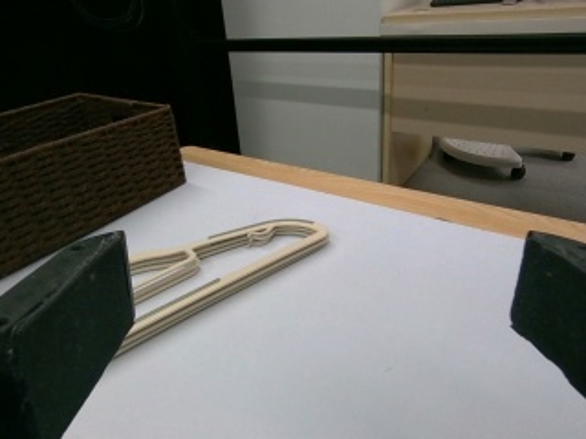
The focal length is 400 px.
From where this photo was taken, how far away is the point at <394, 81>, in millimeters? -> 1480 millimeters
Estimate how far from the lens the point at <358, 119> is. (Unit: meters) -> 1.586 meters
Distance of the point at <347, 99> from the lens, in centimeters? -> 156.7 centimeters
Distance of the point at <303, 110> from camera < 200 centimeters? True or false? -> true
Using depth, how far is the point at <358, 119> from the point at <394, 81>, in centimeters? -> 19.7 centimeters
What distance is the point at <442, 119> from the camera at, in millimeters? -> 1451 millimeters
